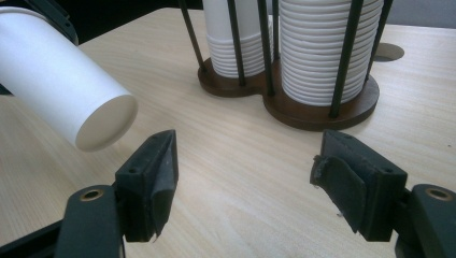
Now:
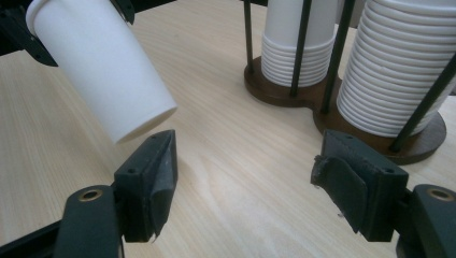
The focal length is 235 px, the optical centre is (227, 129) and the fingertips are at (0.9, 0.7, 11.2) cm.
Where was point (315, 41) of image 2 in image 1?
[249, 31]
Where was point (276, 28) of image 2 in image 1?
[215, 26]
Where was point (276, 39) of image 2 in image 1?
[217, 35]
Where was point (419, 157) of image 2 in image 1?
[358, 119]
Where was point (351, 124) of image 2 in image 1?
[295, 100]
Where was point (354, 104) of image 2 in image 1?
[293, 82]
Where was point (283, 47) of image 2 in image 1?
[223, 42]
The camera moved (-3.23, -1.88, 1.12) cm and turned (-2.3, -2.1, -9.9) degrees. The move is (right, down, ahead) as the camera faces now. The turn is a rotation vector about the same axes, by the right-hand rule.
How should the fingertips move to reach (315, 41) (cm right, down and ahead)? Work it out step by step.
Same point in image 1: (249, 31)
Lens distortion: small
With the camera's turn undone = (249, 31) rotated by (2.3, 2.1, 9.9) degrees = (276, 25)
Shift in x = 276 - 315 = -39 px
Pixels from centre = 276 - 227 = 49 px
Depth = (focal length * move right - pixels from centre * move ahead) / shift = (235 * (-3.23) - 49 * 1.12) / (-39) = (-759.05 - 54.88) / (-39) = -813.93 / (-39) = 20.9 cm
Right of the camera = (x - centre x) * depth / focal length = (315 - 227) * 20.9 / 235 = 7.8 cm
Down from the camera = (y - centre y) * depth / focal length = (41 - 129) * 20.9 / 235 = -7.8 cm
Offset = (right, down, depth) - fingertips = (7.8, -7.8, 20.9) - (0.9, 0.7, 11.2) = (6.9, -8.5, 9.7) cm
If I closed now, would that point be between the fingertips? no
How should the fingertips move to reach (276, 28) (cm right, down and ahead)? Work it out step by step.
Same point in image 1: (215, 26)
Lens distortion: small
With the camera's turn undone = (215, 26) rotated by (2.3, 2.1, 9.9) degrees = (242, 15)
Shift in x = 242 - 276 = -34 px
Pixels from centre = 242 - 227 = 15 px
Depth = (focal length * move right - pixels from centre * move ahead) / shift = (235 * (-3.23) - 15 * 1.12) / (-34) = (-759.05 - 16.8) / (-34) = -775.85 / (-34) = 22.8 cm
Right of the camera = (x - centre x) * depth / focal length = (276 - 227) * 22.8 / 235 = 4.8 cm
Down from the camera = (y - centre y) * depth / focal length = (28 - 129) * 22.8 / 235 = -9.8 cm
Offset = (right, down, depth) - fingertips = (4.8, -9.8, 22.8) - (0.9, 0.7, 11.2) = (3.9, -10.5, 11.6) cm
If I closed now, would that point be between the fingertips? no
